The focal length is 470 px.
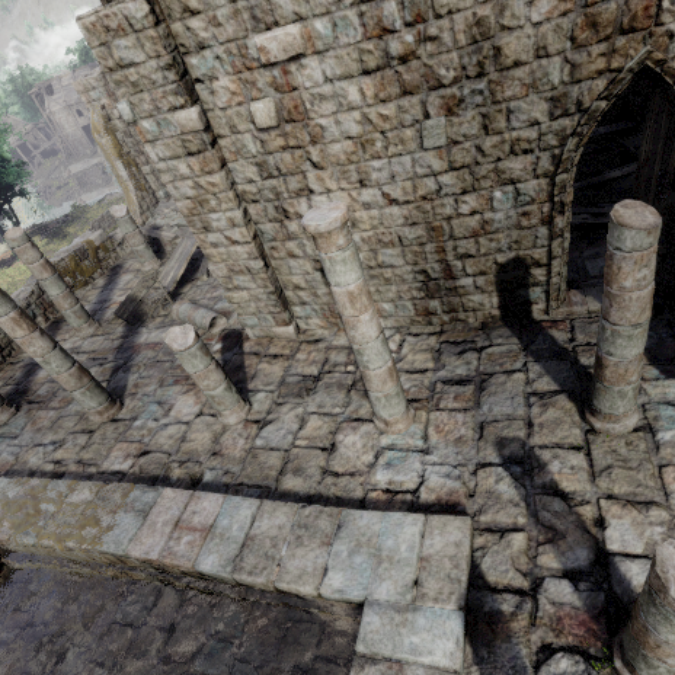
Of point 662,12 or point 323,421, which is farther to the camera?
point 323,421

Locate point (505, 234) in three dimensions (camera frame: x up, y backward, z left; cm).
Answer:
(182, -851, -306)

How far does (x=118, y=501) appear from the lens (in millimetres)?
8188

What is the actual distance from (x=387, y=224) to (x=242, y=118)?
10.1 feet

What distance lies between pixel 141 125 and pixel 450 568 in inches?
341

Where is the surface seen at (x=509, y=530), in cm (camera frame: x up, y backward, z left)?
(-264, -600, -236)

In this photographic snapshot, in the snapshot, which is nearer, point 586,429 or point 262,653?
point 262,653

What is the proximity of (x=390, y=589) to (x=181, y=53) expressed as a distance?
28.4 ft

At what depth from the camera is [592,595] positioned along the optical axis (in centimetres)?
509

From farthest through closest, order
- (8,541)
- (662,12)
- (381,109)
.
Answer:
(8,541) > (381,109) > (662,12)

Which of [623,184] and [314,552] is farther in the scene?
[623,184]

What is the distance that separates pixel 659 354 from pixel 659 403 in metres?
1.14

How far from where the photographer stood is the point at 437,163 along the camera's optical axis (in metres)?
8.08

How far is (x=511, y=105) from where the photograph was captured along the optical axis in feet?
23.8

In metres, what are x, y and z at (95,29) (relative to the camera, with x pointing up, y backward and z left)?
(4.62, -7.82, 3.65)

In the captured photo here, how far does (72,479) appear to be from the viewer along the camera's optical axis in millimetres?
9519

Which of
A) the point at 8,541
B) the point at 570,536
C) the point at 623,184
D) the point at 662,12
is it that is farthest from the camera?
the point at 623,184

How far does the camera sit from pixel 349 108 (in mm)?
7919

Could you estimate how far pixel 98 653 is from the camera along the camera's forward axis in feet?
21.9

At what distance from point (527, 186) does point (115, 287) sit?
1444 centimetres

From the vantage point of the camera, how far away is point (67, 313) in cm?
1434

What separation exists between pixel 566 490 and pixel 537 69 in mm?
5986

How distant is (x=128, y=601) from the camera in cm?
721
